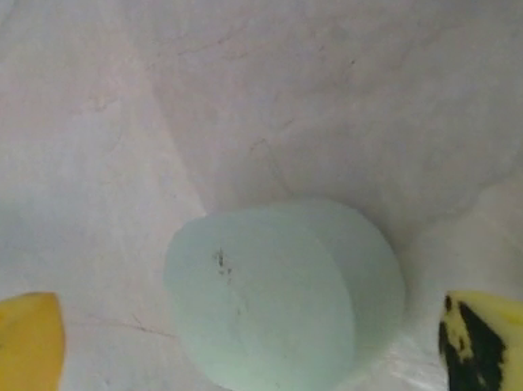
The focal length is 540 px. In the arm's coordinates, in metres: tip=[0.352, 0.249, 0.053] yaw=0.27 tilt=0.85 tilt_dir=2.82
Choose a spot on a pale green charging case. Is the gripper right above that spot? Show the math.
Pale green charging case: at (283, 296)
Going straight down, the gripper lands at: (293, 301)
Offset right in the image: about -0.002 m
Offset up in the image: about 0.001 m
Image right, in the arm's axes = (cos(yaw), sin(yaw)) = (cos(0.27), sin(0.27)) = (0.964, 0.267)
Image up, in the arm's axes = (-sin(yaw), cos(yaw)) = (-0.267, 0.964)
Move = offset right * image right + offset up * image up = -0.002 * (0.964, 0.267) + 0.001 * (-0.267, 0.964) = (-0.002, 0.000) m
Target = tip + move = (0.352, 0.249) + (-0.002, 0.000) = (0.350, 0.249) m
Distance to move = sqrt((-0.002)^2 + 0.000^2) = 0.002 m
Lined up (within 0.02 m)? 0.002 < 0.02, so yes
